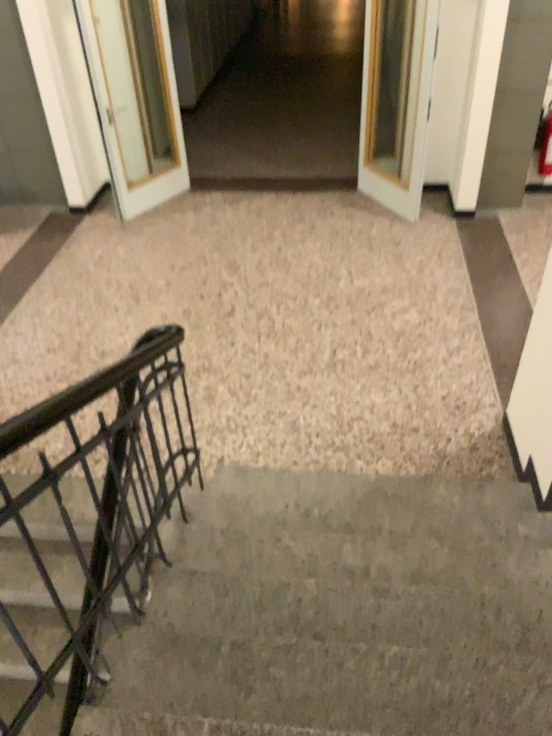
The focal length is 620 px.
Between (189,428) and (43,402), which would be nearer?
(43,402)

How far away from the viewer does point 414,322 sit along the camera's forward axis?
4465 millimetres

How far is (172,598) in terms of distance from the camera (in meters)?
2.17

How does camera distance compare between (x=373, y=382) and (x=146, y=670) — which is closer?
(x=146, y=670)

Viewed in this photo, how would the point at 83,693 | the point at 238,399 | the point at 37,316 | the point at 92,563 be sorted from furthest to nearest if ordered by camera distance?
the point at 37,316, the point at 238,399, the point at 92,563, the point at 83,693

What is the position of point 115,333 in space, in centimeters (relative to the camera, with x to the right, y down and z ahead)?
(-115, -19, 447)

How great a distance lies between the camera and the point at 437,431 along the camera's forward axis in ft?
11.8

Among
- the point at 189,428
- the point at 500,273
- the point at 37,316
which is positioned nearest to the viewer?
the point at 189,428

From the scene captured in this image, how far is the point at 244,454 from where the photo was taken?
347 centimetres

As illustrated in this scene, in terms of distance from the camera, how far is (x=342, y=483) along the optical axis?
311cm

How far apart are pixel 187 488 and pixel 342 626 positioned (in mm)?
1200

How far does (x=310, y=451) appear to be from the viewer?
11.5 feet

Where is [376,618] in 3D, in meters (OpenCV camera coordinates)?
(0.34, 0.85, 2.04)

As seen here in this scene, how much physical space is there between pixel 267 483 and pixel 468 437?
4.05 feet

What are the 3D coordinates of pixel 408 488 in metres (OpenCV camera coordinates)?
(0.65, 0.63, 3.04)

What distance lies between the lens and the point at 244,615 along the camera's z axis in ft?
6.76

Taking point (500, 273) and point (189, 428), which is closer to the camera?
point (189, 428)

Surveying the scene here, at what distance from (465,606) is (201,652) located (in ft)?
2.97

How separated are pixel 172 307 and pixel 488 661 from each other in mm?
3457

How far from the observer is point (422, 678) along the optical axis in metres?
1.76

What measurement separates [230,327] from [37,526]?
1898 mm

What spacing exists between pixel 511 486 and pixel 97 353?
279cm

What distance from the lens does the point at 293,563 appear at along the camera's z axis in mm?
2393
